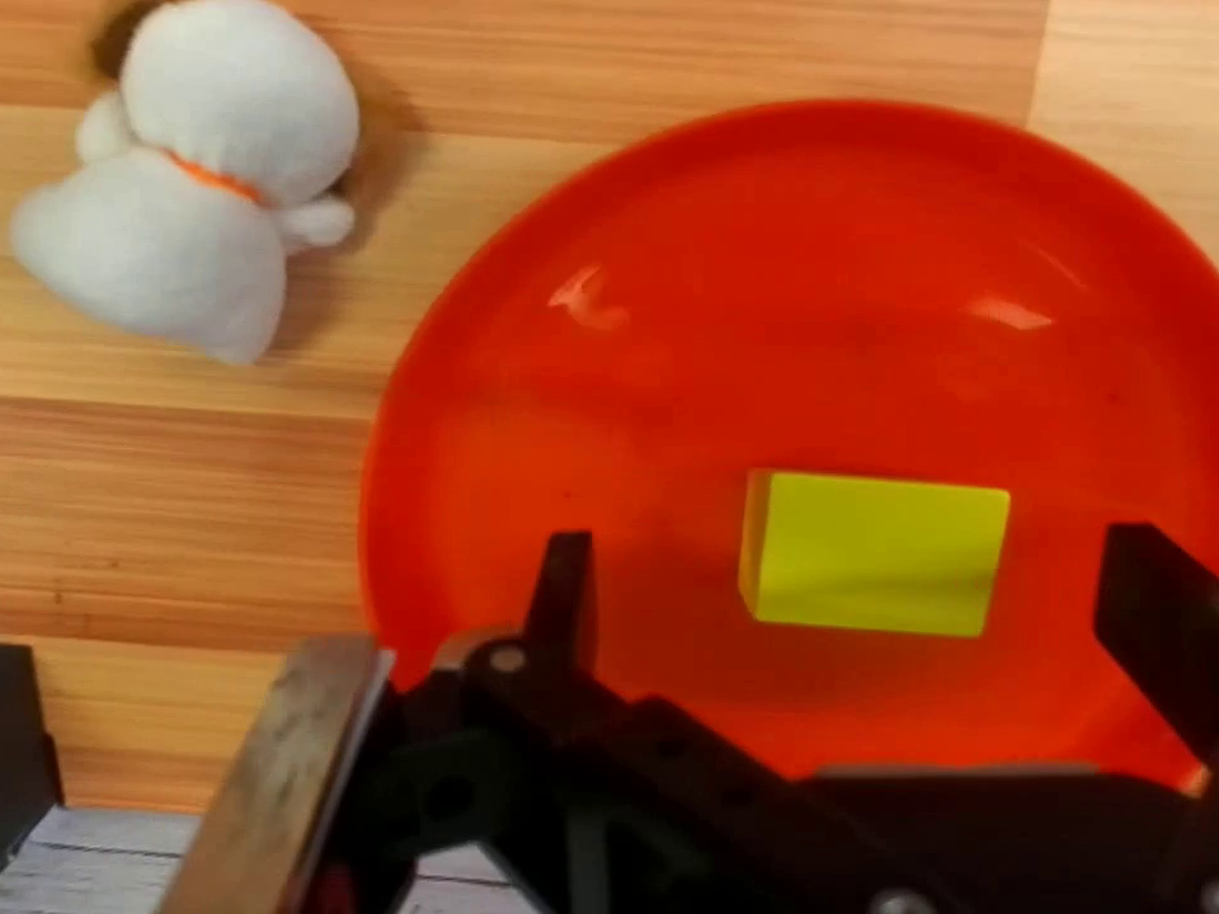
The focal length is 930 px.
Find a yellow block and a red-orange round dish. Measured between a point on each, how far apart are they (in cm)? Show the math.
Yellow block: at (876, 556), depth ≈ 20.0 cm
Red-orange round dish: at (822, 292), depth ≈ 19.1 cm
Difference across the image ≈ 5.7 cm
Depth difference = 20.0 - 19.1 = 0.9 cm
Total distance = √(difference across the image² + depth difference²) = √(5.7² + 0.9²) = 5.8 cm
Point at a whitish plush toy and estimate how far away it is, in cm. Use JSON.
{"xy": [224, 164], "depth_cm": 16.6}
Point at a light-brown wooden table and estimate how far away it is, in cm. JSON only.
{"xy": [161, 509], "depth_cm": 21.8}
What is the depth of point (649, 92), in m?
0.182
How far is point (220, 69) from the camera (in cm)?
15.8
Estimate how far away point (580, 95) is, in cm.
18.3
